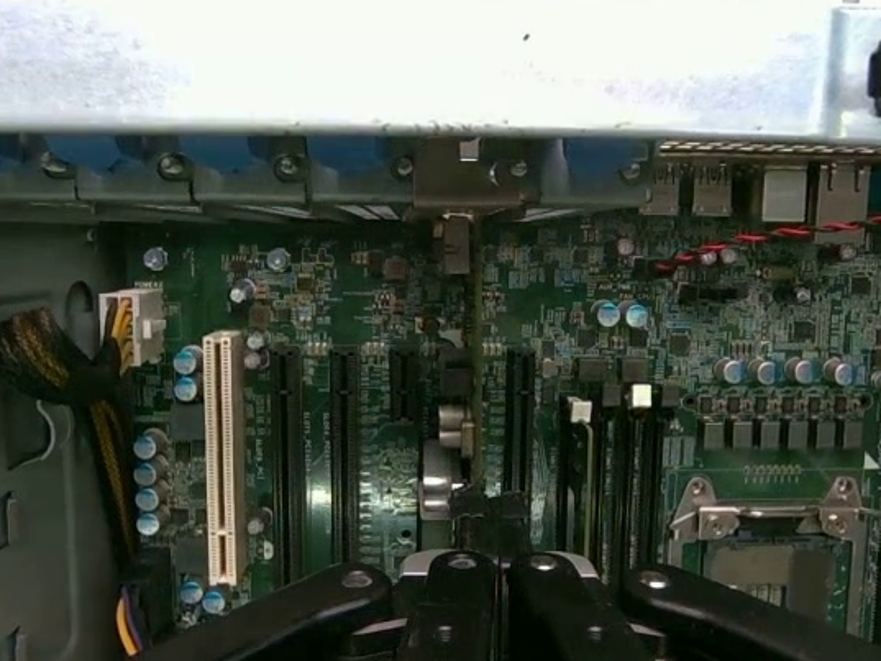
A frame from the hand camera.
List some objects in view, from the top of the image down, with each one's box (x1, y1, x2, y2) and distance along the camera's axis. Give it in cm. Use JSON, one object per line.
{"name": "white power connector", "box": [98, 289, 166, 366], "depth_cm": 20.3}
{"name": "blue capacitor", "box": [592, 300, 622, 328], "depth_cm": 22.2}
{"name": "blue capacitor", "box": [625, 303, 648, 328], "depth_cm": 22.3}
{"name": "white expansion slot", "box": [202, 331, 248, 586], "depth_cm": 21.0}
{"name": "blue capacitor", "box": [172, 344, 203, 376], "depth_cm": 21.6}
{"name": "black memory slot", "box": [330, 346, 359, 563], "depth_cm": 22.0}
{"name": "black memory slot", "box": [269, 348, 307, 587], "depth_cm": 22.6}
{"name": "black memory slot", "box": [502, 348, 535, 495], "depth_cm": 22.6}
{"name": "black memory slot", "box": [389, 348, 420, 422], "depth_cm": 22.0}
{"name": "blue capacitor", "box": [174, 376, 200, 403], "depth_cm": 21.7}
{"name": "black memory slot", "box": [609, 407, 633, 595], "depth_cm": 22.9}
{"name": "blue capacitor", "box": [133, 428, 167, 461], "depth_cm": 21.8}
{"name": "blue capacitor", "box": [136, 512, 162, 536], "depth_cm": 22.1}
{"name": "blue capacitor", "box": [179, 581, 205, 605], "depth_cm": 22.4}
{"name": "blue capacitor", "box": [202, 589, 226, 615], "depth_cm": 22.5}

